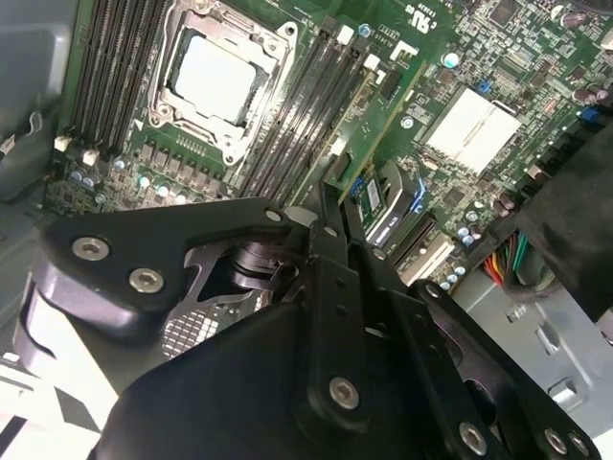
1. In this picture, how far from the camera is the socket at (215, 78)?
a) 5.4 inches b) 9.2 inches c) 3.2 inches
b
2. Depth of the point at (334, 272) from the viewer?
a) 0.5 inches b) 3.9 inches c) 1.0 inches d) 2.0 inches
b
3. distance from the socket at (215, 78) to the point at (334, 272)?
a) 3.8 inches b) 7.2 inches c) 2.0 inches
b
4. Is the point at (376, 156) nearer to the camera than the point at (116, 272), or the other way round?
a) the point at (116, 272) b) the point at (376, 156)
a
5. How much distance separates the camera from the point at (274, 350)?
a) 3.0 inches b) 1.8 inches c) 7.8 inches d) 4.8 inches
a
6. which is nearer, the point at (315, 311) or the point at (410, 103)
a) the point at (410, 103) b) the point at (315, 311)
b
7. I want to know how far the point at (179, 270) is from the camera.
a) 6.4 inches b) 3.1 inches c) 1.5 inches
b
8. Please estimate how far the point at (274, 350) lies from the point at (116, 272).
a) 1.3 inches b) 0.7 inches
a
